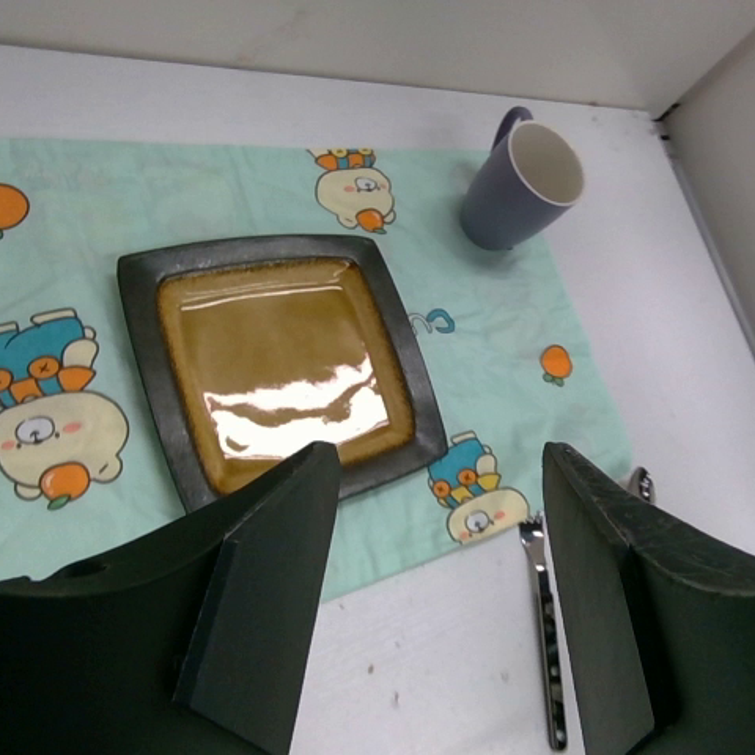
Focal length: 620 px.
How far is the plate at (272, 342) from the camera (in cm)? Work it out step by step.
Real size ≈ 19.6 cm
Edges: (148, 399), (411, 330)
Size in the image = sqrt((411 - 148)^2 + (399 - 330)^2) = 272 px
Distance from the camera = focal length * real size / size in the image = 620 * 19.6 / 272 = 44.7 cm
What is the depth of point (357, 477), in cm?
43.4
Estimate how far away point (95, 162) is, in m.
0.43
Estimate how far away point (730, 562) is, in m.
0.07
